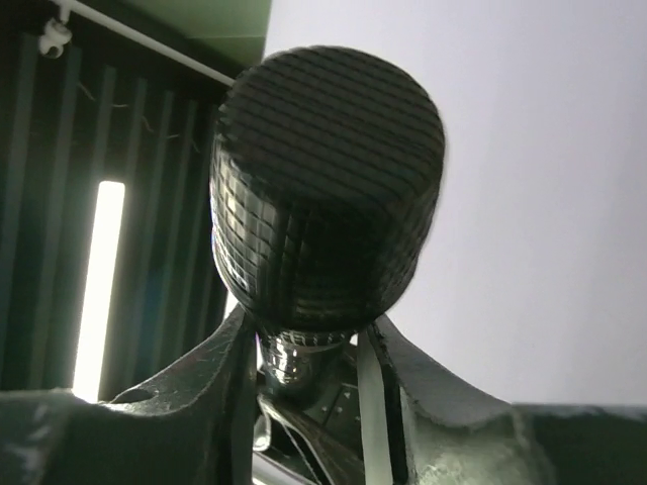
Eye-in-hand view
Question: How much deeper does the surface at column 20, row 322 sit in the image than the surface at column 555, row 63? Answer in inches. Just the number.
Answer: 46.1

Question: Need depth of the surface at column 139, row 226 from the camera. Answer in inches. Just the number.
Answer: 83.0

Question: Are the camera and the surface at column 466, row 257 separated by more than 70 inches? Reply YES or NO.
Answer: NO

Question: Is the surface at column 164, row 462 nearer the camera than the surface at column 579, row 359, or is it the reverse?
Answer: surface at column 164, row 462

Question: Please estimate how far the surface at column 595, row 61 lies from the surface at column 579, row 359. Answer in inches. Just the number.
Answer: 16.6

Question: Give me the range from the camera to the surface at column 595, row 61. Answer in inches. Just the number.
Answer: 23.9

